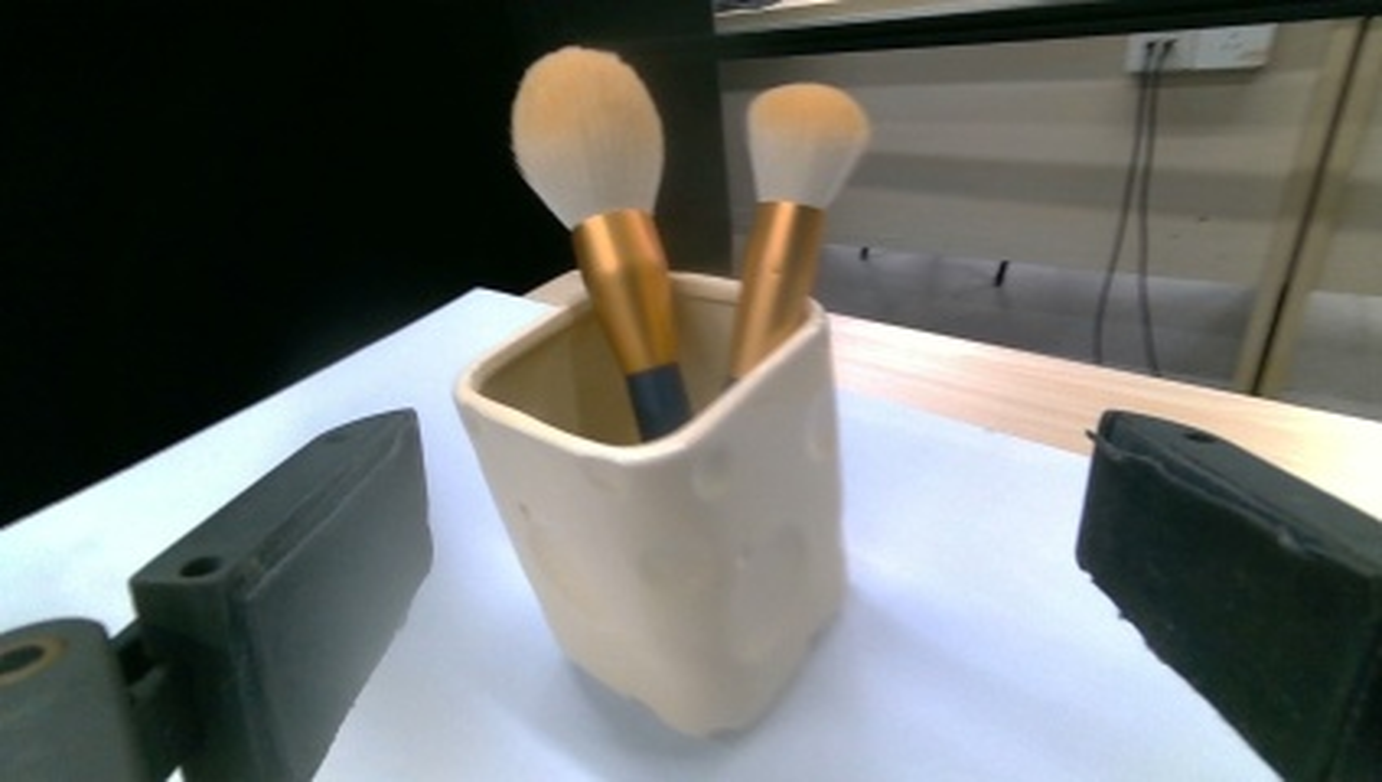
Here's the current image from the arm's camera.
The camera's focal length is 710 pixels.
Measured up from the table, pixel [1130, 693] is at zero centimetres.
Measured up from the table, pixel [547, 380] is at nine centimetres.
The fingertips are twelve centimetres off the table.
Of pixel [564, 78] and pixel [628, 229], pixel [564, 78] is higher.
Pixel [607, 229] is thirteen centimetres above the table.
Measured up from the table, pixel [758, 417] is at ten centimetres.
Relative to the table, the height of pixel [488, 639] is zero centimetres.
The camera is nineteen centimetres above the table.
